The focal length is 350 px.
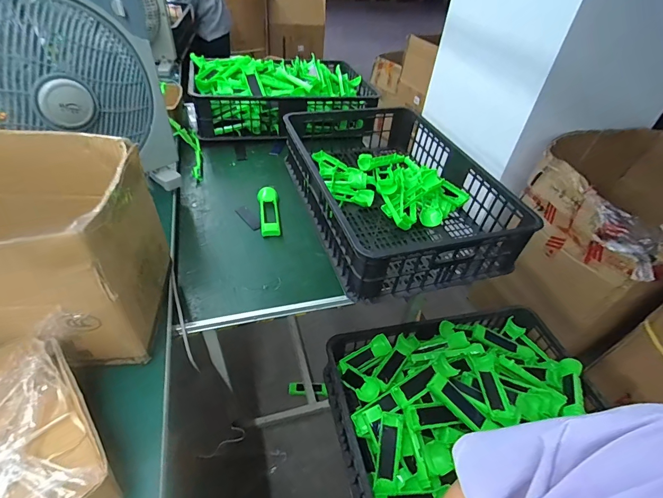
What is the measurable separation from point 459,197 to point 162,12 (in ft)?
4.478

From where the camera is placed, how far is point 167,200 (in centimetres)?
80.9

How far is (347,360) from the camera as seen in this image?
35.29 inches

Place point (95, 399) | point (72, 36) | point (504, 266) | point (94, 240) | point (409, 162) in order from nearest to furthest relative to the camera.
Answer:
point (94, 240) < point (95, 399) < point (72, 36) < point (504, 266) < point (409, 162)

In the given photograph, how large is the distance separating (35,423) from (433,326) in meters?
0.823

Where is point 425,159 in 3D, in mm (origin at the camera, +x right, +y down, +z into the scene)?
(283, -271, 1048)

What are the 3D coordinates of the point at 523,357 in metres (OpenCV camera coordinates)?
(0.505, 0.286, 0.914)

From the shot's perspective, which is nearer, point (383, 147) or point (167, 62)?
point (383, 147)

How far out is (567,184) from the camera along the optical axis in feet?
3.877

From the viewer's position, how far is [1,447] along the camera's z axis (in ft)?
1.295

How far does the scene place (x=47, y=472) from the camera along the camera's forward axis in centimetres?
38.5

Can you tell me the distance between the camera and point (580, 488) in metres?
0.215

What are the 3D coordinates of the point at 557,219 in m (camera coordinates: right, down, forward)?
(0.782, -0.102, 1.200)

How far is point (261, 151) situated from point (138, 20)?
18.84 inches

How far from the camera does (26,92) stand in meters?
0.581

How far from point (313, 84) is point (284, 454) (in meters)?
1.196

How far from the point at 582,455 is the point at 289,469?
1124 mm

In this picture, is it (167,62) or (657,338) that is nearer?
(657,338)

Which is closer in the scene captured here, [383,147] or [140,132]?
[140,132]

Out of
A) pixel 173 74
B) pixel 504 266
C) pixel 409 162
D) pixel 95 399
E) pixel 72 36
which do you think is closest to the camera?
pixel 95 399

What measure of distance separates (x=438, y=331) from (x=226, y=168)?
0.757 meters

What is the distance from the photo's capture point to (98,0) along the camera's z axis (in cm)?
60.2

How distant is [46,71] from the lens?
59.0 centimetres
